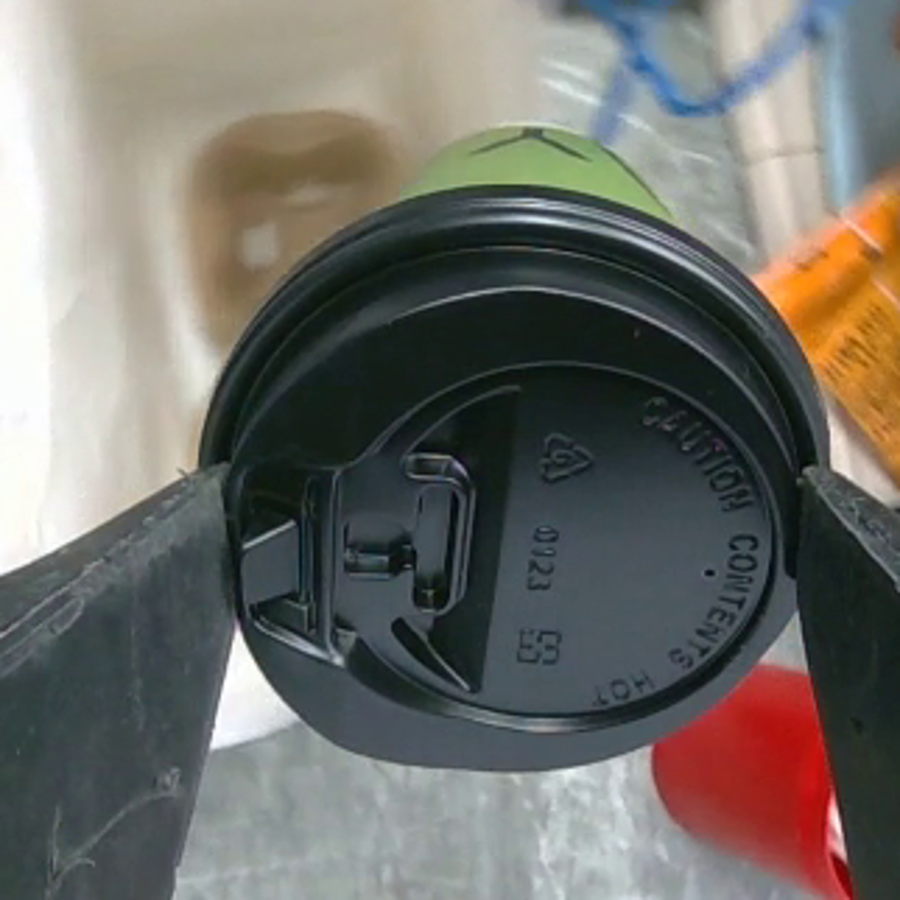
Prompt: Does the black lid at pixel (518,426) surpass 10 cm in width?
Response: No

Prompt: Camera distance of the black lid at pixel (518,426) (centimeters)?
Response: 13.5

